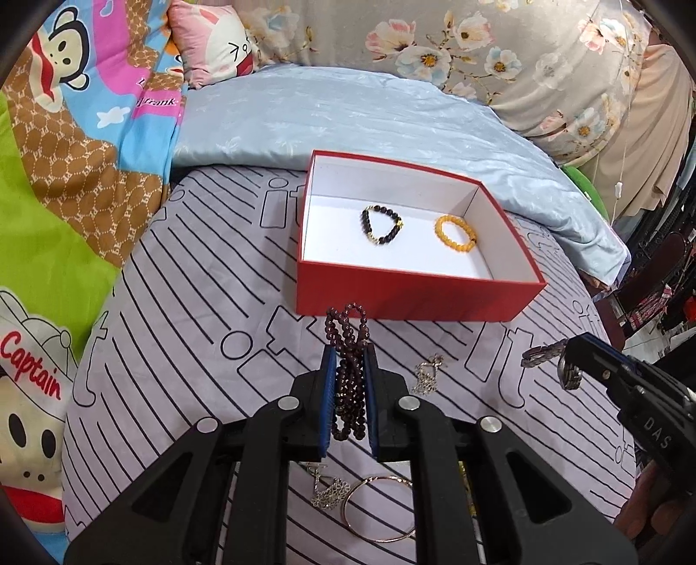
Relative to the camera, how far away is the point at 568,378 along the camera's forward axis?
0.127m

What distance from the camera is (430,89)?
2.721 feet

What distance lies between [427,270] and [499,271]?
94mm

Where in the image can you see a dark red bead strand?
(348, 378)

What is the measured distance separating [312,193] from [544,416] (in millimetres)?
373

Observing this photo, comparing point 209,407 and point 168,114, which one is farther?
point 168,114

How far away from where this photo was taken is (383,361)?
0.208 metres

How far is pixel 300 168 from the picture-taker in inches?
13.85

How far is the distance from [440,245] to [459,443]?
10.92 inches

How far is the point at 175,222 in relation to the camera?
0.855ft

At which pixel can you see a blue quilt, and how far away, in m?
(370, 117), 0.491 m

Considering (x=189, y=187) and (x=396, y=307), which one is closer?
(x=396, y=307)

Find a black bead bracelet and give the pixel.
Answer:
(382, 225)

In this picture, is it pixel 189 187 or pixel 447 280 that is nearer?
pixel 447 280

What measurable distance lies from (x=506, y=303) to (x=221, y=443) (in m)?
0.249

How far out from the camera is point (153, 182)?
286 millimetres

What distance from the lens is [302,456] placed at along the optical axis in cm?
6.5

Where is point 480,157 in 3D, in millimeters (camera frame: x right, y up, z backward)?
(285, 270, -484)

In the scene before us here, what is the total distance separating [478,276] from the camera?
290 millimetres

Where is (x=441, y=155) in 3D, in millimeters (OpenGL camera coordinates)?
(164, 223, -415)

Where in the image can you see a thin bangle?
(378, 509)

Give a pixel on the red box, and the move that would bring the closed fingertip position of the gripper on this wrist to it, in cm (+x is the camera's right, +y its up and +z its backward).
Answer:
[409, 291], offset (4.6, 2.8, -6.8)

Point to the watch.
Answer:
(543, 352)
